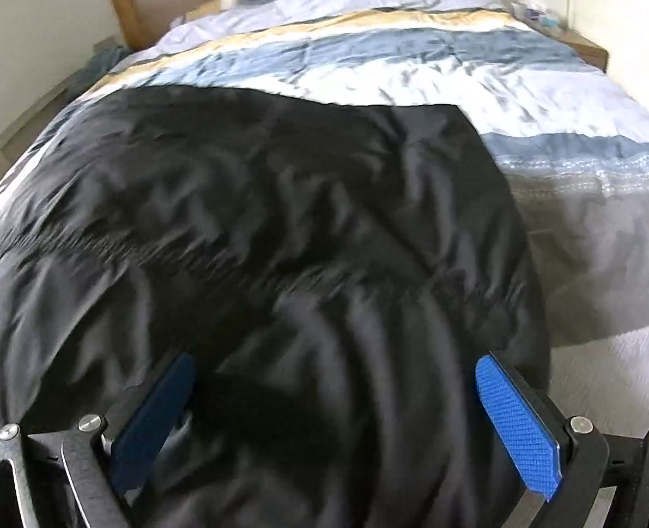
the spot at pixel (388,452) z-depth (cm): 10
lens-to-spot at pixel (284,513) distance (cm): 9
camera range to the spot at pixel (230,181) (cm): 16
nearer of the spot at pixel (365,147) and the spot at pixel (215,479): spot at pixel (215,479)
nearest pick (the spot at pixel (365,391), the spot at pixel (562,167)): spot at pixel (365,391)
the spot at pixel (388,452) to the spot at pixel (562,167) dist (cm): 34
